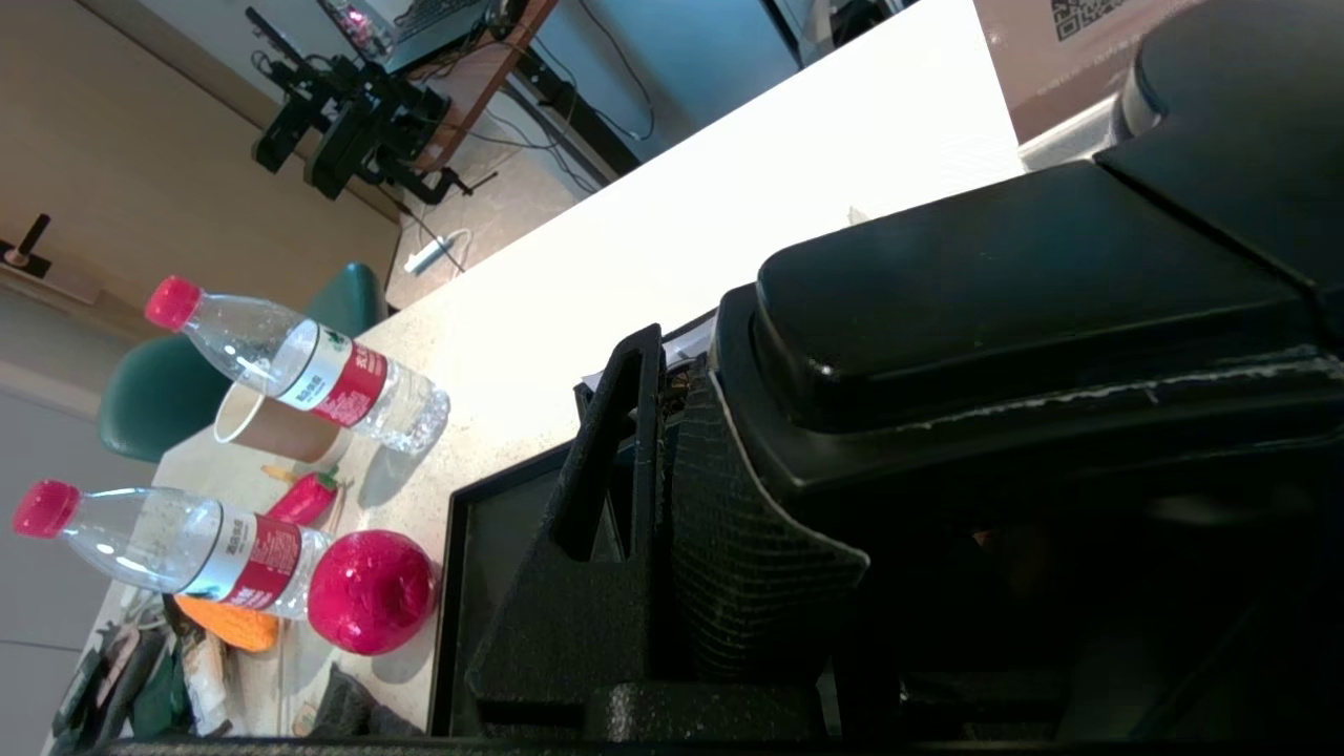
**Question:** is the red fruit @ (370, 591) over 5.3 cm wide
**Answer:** Yes

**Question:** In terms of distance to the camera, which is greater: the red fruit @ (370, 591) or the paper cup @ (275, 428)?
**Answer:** The paper cup

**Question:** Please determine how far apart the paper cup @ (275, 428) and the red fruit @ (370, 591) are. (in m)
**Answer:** About 0.242 m

